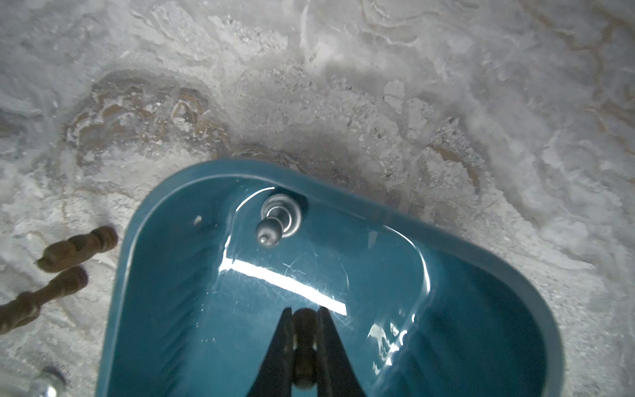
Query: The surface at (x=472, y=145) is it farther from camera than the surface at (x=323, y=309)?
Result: yes
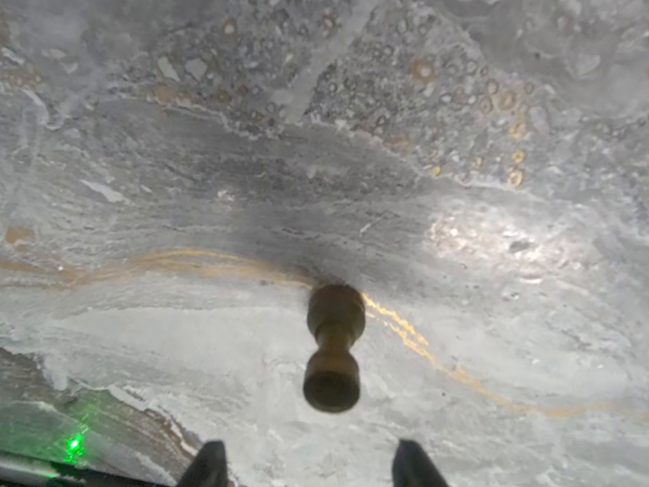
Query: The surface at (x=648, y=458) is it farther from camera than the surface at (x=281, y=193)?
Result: yes
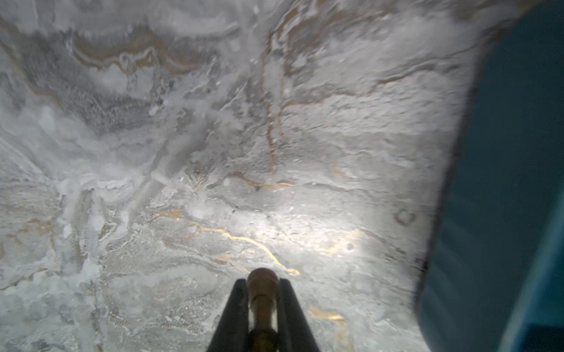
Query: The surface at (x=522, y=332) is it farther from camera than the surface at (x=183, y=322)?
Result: no
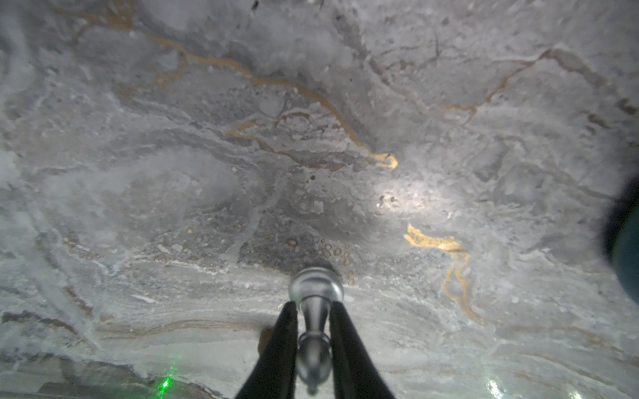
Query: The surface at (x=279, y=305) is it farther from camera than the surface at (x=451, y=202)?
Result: yes
